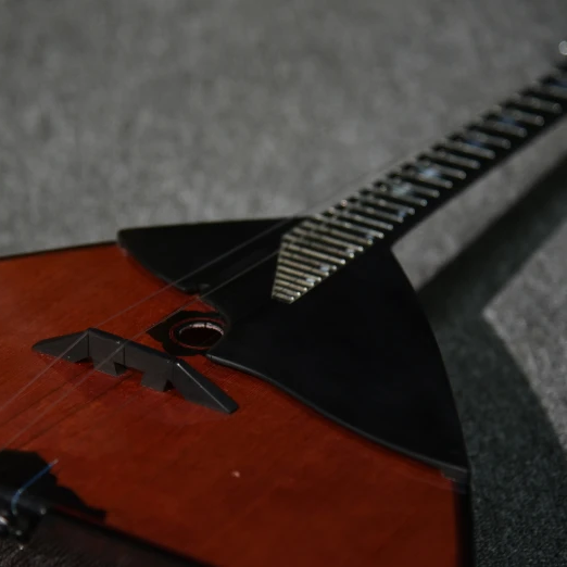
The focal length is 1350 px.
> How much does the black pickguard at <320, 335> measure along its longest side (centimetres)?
Estimated 21.0 cm.
